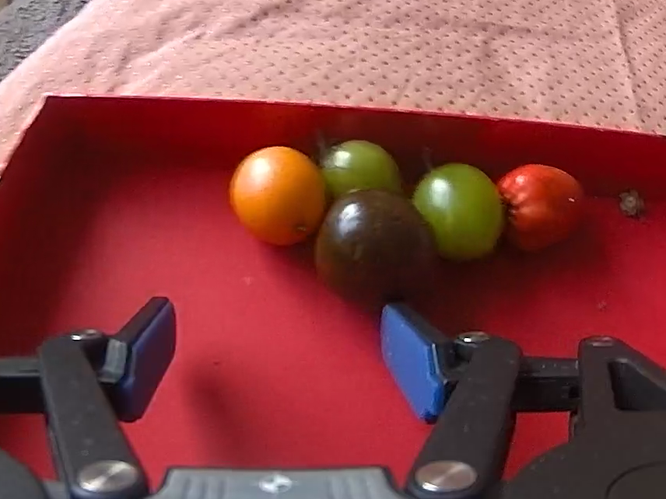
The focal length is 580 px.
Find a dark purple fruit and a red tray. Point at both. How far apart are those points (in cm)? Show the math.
Dark purple fruit: pixel (374, 246), depth ≈ 16.0 cm
Red tray: pixel (130, 235), depth ≈ 20.0 cm
Offset in the image plane ≈ 7.9 cm
Depth offset = 20.0 - 16.0 = 4.0 cm
Distance = √(offset in the image plane² + depth offset²) = √(7.9² + 4.0²) = 8.9 cm
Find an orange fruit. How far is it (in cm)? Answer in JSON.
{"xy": [277, 195], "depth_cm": 18.0}
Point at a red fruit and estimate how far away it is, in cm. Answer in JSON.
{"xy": [541, 206], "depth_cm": 17.3}
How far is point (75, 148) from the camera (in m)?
0.216
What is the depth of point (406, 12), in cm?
27.8
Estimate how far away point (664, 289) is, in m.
0.175
